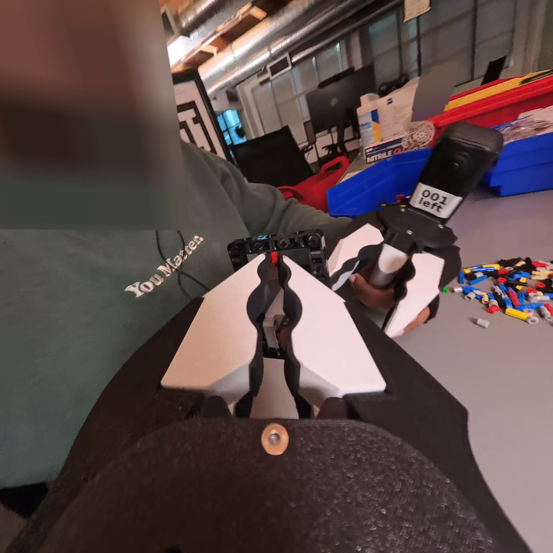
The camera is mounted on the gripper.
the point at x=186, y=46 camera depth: 129.1 in.
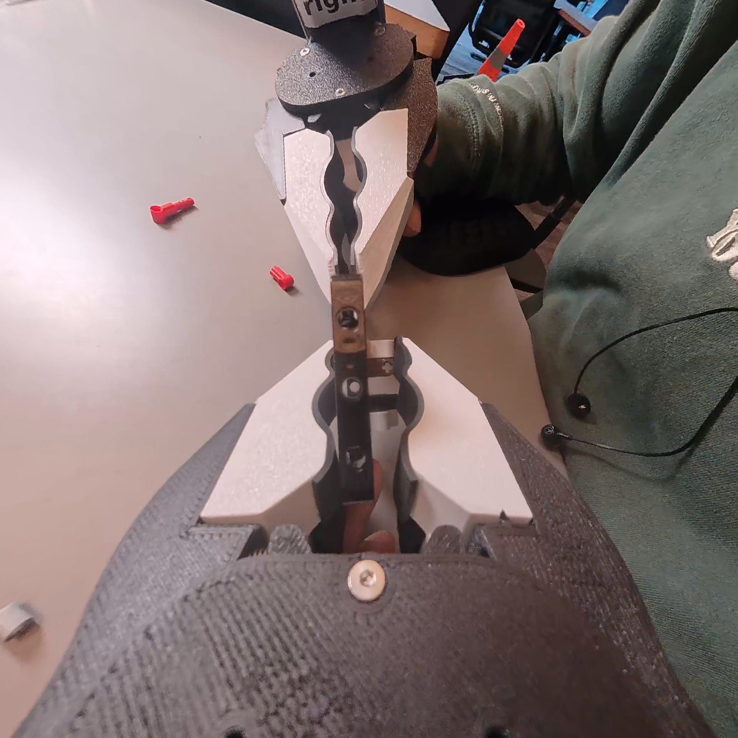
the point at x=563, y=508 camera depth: 2.6 in.
